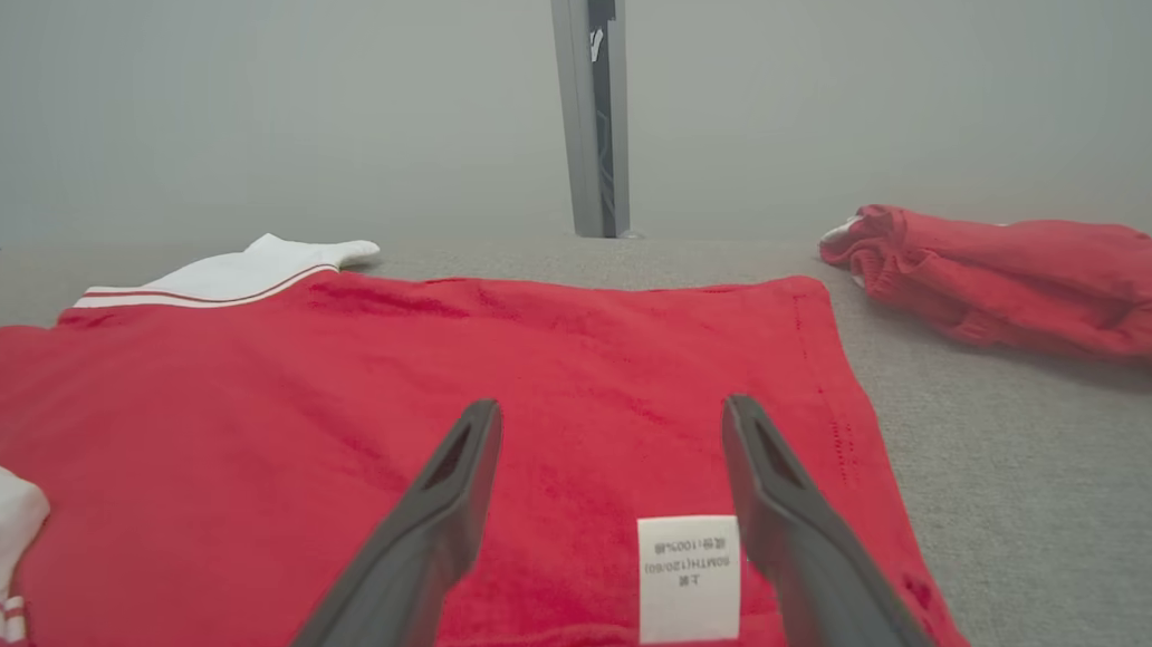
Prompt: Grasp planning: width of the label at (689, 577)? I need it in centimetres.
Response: Roughly 2.6 centimetres

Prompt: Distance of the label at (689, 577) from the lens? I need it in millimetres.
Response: Roughly 142 millimetres

